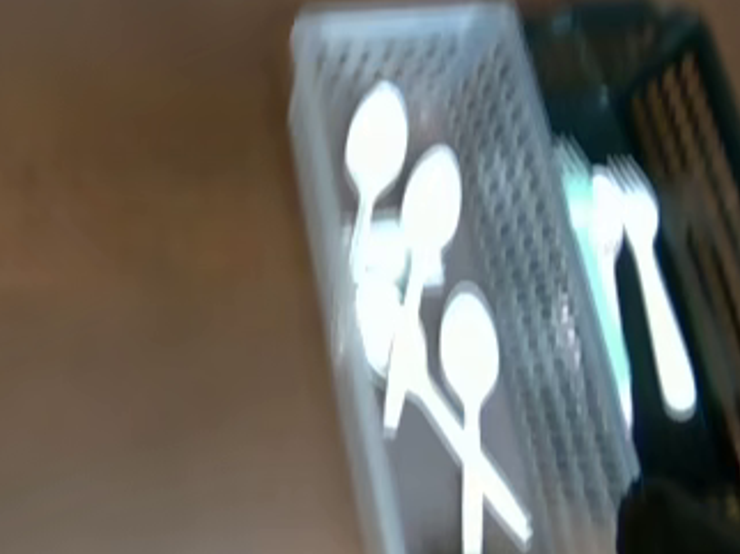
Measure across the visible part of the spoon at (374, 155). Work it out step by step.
True size ≈ 10.9 cm
Endpoints: (362, 252), (384, 81)
Apparent size = √((384 − 362)² + (252 − 81)²) = 172 px
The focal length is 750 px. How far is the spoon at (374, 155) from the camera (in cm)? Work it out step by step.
Distance from the camera = focal length × true size ÷ apparent size = 750 × 10.9 ÷ 172 = 47.5 cm
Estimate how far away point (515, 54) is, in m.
0.41
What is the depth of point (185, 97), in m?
0.47
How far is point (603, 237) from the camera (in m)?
0.47
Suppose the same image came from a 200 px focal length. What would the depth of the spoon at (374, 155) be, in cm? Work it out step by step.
Distance from the camera = focal length × true size ÷ apparent size = 200 × 10.9 ÷ 172 = 12.7 cm
